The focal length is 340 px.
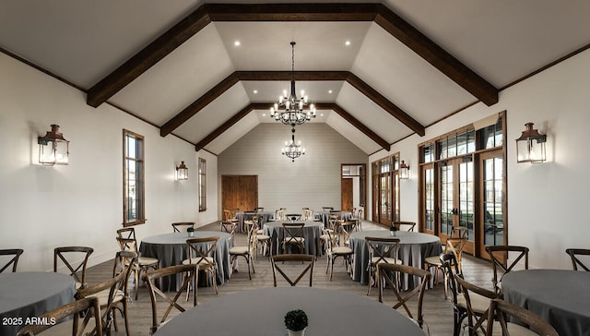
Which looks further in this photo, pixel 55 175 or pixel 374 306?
pixel 55 175

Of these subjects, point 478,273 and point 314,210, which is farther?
point 314,210

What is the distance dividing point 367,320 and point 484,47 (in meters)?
5.13

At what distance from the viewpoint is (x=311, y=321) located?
1.86 meters

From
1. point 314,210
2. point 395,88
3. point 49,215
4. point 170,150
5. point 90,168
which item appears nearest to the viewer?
point 49,215

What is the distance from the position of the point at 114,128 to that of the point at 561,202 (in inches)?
320

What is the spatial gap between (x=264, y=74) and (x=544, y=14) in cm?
657

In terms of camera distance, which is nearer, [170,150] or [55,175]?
[55,175]

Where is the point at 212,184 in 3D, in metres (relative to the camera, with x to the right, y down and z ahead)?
(-3.76, 0.74, 15.70)

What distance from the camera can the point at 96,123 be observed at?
6762 mm

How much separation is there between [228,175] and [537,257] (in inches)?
519

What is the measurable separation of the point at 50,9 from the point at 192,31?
218 cm

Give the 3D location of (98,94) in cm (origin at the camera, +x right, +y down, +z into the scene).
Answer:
(-365, -136, 638)

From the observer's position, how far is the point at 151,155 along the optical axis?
9469 mm

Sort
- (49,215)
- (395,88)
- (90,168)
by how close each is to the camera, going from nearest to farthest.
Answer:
(49,215), (90,168), (395,88)

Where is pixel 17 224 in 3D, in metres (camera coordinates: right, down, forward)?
(-3.81, 0.78, 4.74)

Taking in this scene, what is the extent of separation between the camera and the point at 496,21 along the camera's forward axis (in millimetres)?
4750

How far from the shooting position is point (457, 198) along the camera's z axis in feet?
25.6

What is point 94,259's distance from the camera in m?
6.47

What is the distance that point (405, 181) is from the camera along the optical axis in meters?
11.4

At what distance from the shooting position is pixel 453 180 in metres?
8.09

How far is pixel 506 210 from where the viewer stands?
5.85m

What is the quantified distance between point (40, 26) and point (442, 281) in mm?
6711
